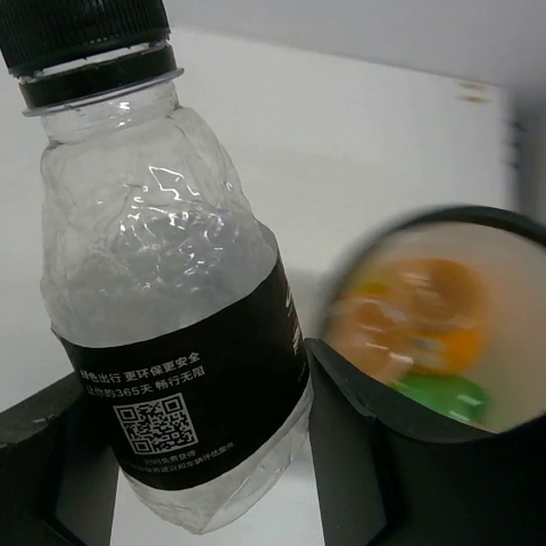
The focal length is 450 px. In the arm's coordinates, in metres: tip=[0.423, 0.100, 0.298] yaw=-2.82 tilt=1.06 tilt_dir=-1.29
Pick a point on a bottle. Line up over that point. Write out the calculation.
Bottle: at (166, 295)
Spot straight below the gripper: (215, 346)
Gap right in the image ≈ -0.014 m
Gap up in the image ≈ 0.006 m
Image right, in the arm's axes = (cos(yaw), sin(yaw)) = (cos(-2.82), sin(-2.82)) = (-0.949, -0.316)
Image up, in the arm's axes = (-sin(yaw), cos(yaw)) = (0.316, -0.949)
Move = gap right * image right + gap up * image up = -0.014 * (-0.949, -0.316) + 0.006 * (0.316, -0.949) = (0.015, -0.001) m
Goal = tip + move = (0.423, 0.100) + (0.015, -0.001) = (0.438, 0.099) m
Distance to move = sqrt(0.015^2 + (-0.001)^2) = 0.015 m
Lined up before moving (within 0.02 m)? 0.015 < 0.02, so yes
